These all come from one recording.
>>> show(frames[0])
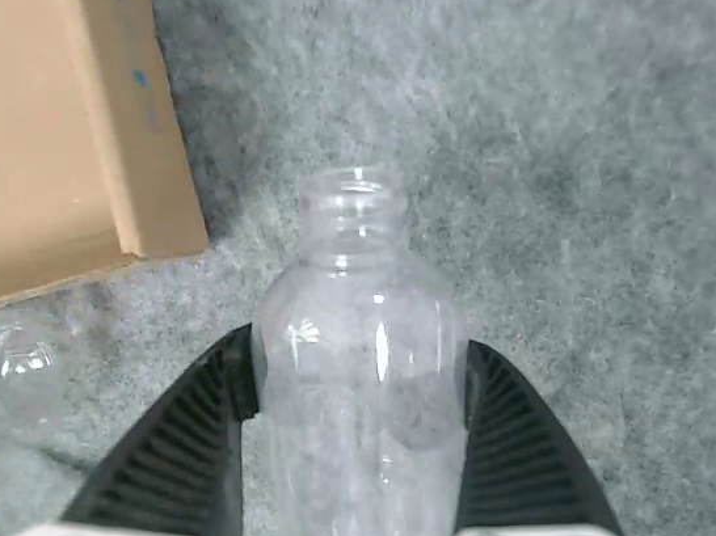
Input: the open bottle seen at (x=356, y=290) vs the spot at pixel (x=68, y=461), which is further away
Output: the spot at pixel (x=68, y=461)
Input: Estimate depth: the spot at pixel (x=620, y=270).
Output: 19.8 centimeters
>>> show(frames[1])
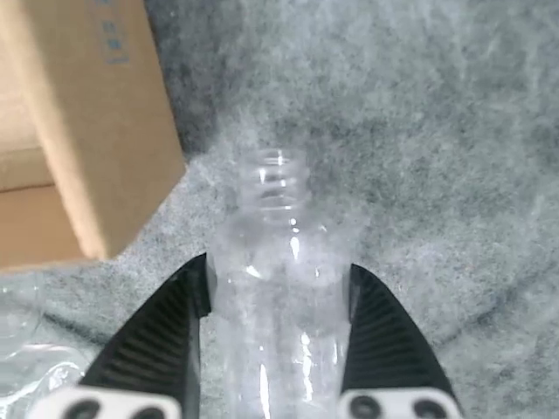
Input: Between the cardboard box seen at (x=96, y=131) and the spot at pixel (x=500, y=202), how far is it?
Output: 11.8 centimeters
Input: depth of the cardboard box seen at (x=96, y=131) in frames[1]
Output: 7.0 centimeters
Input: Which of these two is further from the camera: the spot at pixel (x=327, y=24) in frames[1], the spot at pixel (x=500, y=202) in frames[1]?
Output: the spot at pixel (x=500, y=202) in frames[1]
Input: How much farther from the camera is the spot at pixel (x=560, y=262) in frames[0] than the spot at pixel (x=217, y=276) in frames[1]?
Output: 7.2 centimeters
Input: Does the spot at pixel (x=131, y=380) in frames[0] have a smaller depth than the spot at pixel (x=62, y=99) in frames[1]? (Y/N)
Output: N
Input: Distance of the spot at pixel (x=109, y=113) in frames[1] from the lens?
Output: 7.6 centimeters
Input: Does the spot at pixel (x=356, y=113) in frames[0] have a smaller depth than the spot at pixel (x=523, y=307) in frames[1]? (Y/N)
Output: N
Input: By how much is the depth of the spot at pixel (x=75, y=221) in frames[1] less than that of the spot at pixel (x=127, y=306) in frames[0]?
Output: 13.4 centimeters
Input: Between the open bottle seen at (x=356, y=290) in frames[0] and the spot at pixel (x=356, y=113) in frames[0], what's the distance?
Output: 9.0 centimeters
